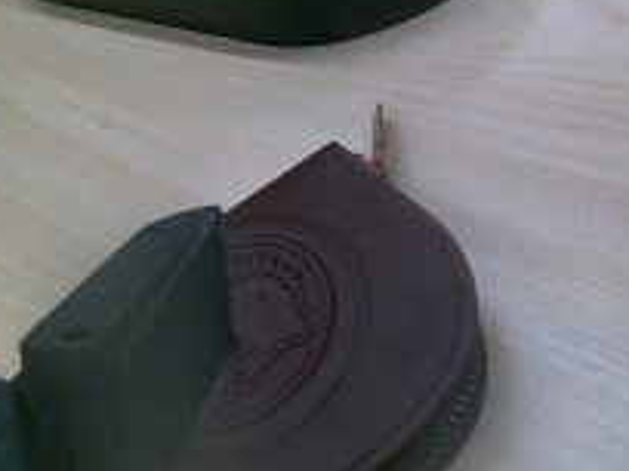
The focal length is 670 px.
Could you estimate how far the pouch @ (x=356, y=343) is from the camera (centimetres)? Digits only.
Answer: 14.7
In this photo, does the surface at (x=94, y=441) lie less than 10 centimeters from the point the shot was taken from? (Y/N)
Answer: Y
From where this photo was taken, how far away is the surface at (x=399, y=201) (centimetres)? Digits only.
Answer: 16.4
